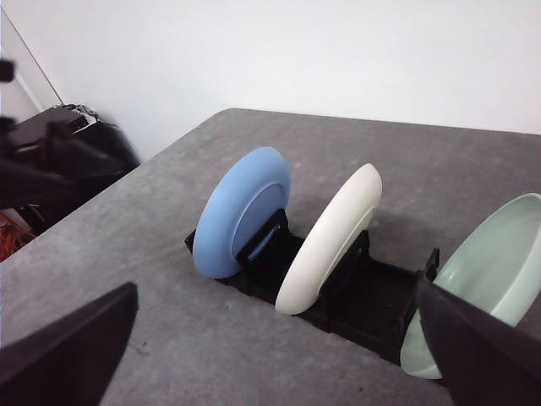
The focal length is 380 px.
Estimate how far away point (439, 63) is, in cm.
68.4
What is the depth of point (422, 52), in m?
0.69
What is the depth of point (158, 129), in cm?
152.3
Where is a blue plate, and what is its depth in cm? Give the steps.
Position in the image: (252, 190)
Edges: (197, 269), (281, 155)
Apparent size = √((281 - 197)² + (269 - 155)²) = 142 px
Physical size ≈ 18.6 cm
Depth = focal length · physical size / apparent size = 380 · 18.6 / 142 = 49.8 cm
